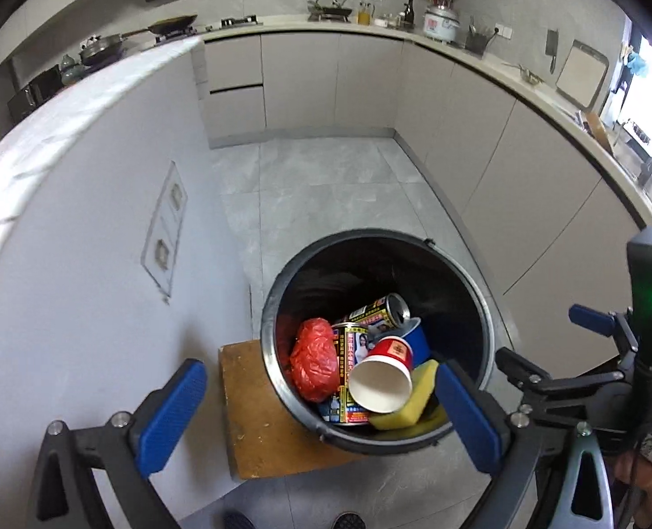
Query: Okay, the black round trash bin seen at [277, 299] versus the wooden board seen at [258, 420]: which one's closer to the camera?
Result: Closer: the black round trash bin
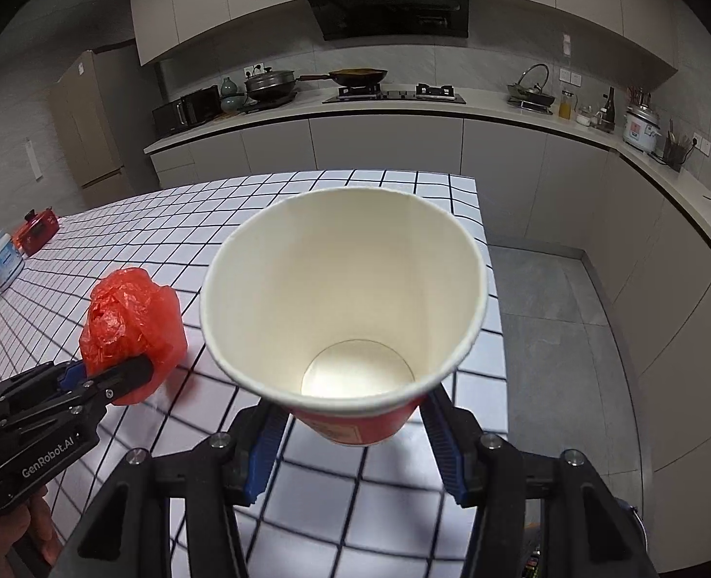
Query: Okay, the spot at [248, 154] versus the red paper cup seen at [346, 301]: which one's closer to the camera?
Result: Closer: the red paper cup seen at [346, 301]
